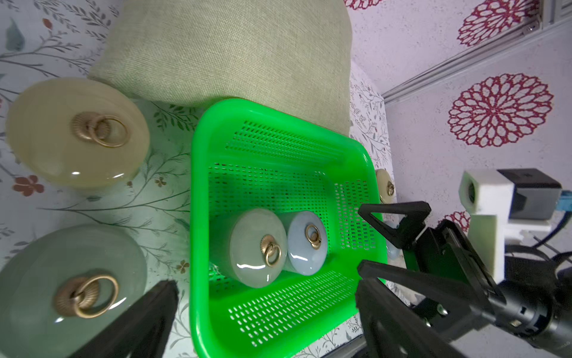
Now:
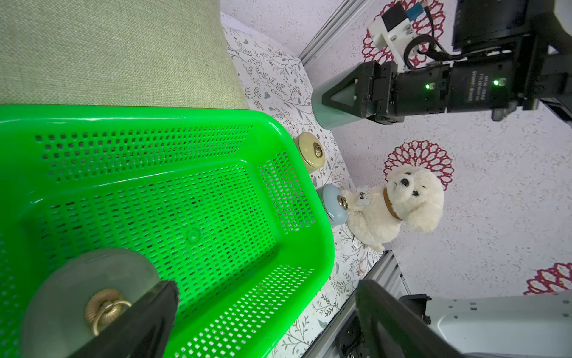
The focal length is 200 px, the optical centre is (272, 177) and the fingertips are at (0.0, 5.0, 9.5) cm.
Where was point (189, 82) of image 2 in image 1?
[326, 107]
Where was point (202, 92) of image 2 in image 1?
[330, 116]
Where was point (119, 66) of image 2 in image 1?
[297, 88]
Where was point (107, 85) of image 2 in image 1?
[287, 99]
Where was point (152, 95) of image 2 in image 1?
[304, 111]
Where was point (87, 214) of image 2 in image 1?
[230, 176]
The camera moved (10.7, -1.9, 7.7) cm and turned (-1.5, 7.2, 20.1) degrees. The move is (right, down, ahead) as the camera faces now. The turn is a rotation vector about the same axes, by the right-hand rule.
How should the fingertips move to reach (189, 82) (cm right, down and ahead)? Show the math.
In image 1: (326, 107)
Lens distortion: small
Corrected for the turn = (326, 107) rotated by (1.5, -7.2, -20.1) degrees = (273, 93)
Parallax in x = 273 - 189 = 84 px
Pixels from centre = 273 - 272 = 1 px
Depth = (focal length · move right - pixels from centre · move ahead) / parallax = (200 · 10.7 - 1 · 7.7) / 84 = (2140 - 7.7) / 84 = 2132.3 / 84 = 25.4 cm
Right of the camera ≈ -10.5 cm
Down from the camera ≈ -11.2 cm
From the fingertips = (right, down, depth) - fingertips = (-10.5, -11.2, 25.4) - (0.0, 5.0, 9.5) = (-10.5, -16.2, 15.9) cm
Between the fingers? no
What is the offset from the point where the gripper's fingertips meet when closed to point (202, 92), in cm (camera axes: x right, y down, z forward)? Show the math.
In image 1: (330, 116)
Lens distortion: small
Corrected for the turn = (330, 116) rotated by (1.5, -7.2, -20.1) degrees = (280, 100)
Parallax in x = 280 - 202 = 78 px
Pixels from centre = 280 - 272 = 8 px
Depth = (focal length · move right - pixels from centre · move ahead) / parallax = (200 · 10.7 - 8 · 7.7) / 78 = (2140 - 61.6) / 78 = 2078.4 / 78 = 26.6 cm
Right of the camera ≈ -9.3 cm
Down from the camera ≈ -10.6 cm
From the fingertips = (right, down, depth) - fingertips = (-9.3, -10.6, 26.6) - (0.0, 5.0, 9.5) = (-9.3, -15.6, 17.1) cm
Between the fingers? no
